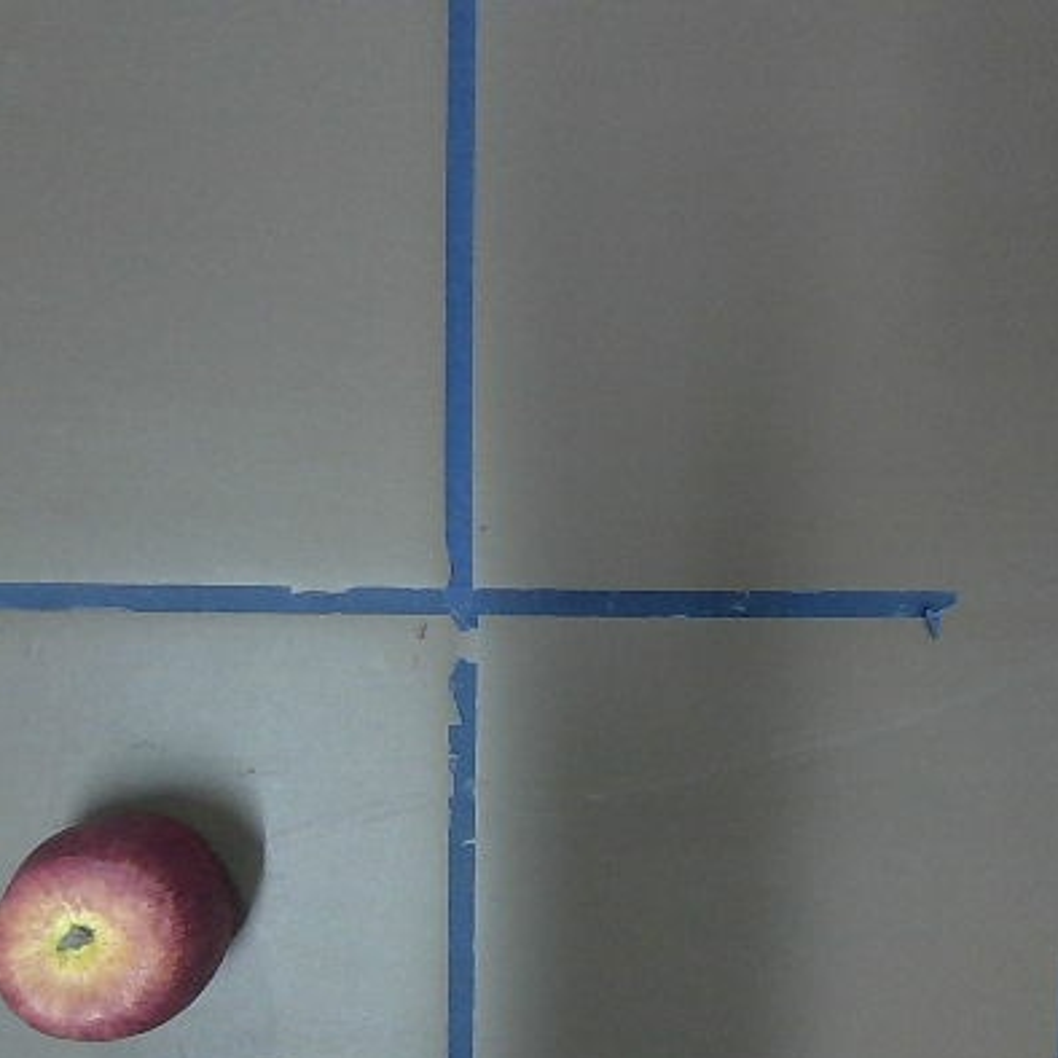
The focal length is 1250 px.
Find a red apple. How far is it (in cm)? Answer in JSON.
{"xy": [116, 919], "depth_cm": 41.5}
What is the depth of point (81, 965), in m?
0.413
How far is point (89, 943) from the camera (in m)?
0.414
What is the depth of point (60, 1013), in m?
0.414
